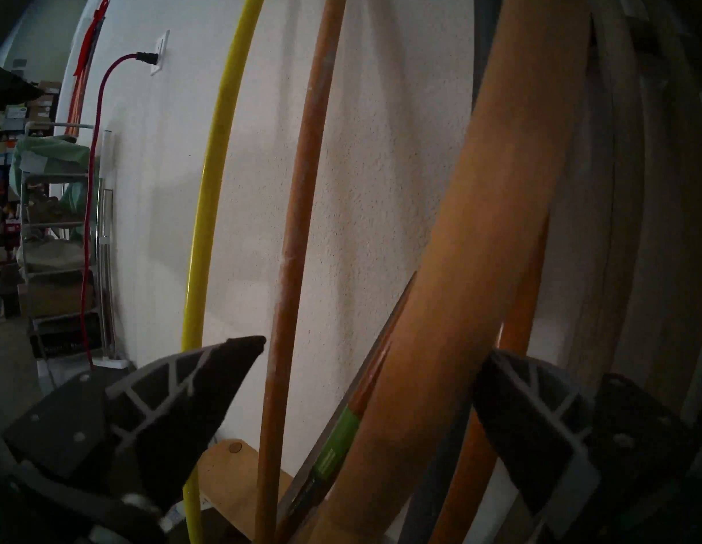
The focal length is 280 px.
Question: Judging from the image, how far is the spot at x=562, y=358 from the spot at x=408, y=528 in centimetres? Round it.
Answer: Taking depth into account, the spot at x=562, y=358 and the spot at x=408, y=528 are 21 centimeters apart.

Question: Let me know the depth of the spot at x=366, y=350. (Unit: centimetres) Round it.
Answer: Looking through the camera, the spot at x=366, y=350 is about 37 centimeters away.

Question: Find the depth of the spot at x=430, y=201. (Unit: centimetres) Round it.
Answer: The range from the camera to the spot at x=430, y=201 is 30 centimeters.

